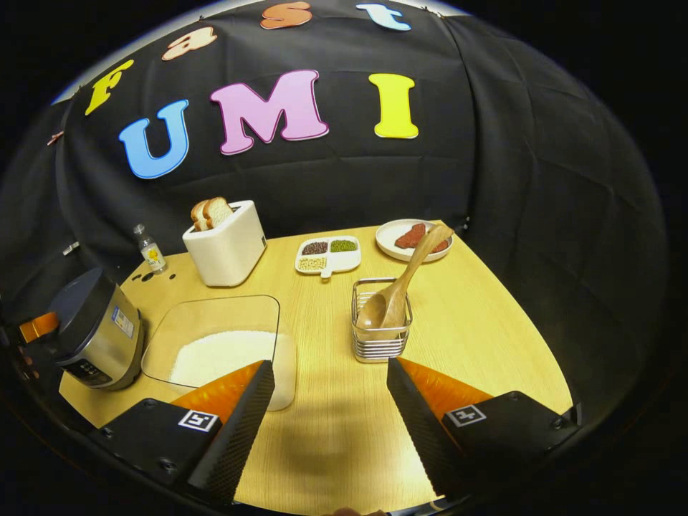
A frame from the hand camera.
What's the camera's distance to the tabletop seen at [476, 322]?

338 millimetres

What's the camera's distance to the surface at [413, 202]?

844 millimetres

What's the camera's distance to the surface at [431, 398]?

85 millimetres

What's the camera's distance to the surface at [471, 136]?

706 millimetres

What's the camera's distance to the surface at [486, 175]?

743 millimetres

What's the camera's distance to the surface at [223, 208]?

484 millimetres

